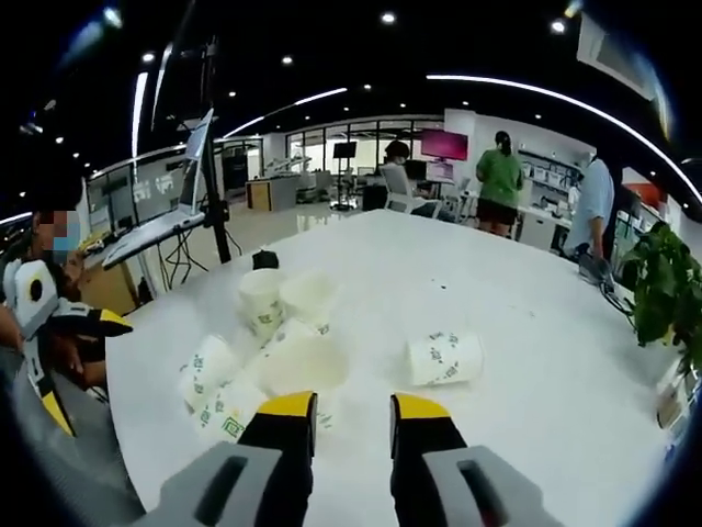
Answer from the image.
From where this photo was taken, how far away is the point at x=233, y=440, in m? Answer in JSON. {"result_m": 0.149}
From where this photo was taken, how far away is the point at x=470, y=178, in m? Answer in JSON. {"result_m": 3.853}
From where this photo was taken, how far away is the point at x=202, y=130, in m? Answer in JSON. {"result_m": 0.363}
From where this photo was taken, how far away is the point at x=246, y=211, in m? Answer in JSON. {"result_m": 4.895}
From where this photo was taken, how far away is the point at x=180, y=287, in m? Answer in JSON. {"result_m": 0.453}
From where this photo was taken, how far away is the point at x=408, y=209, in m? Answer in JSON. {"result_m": 2.002}
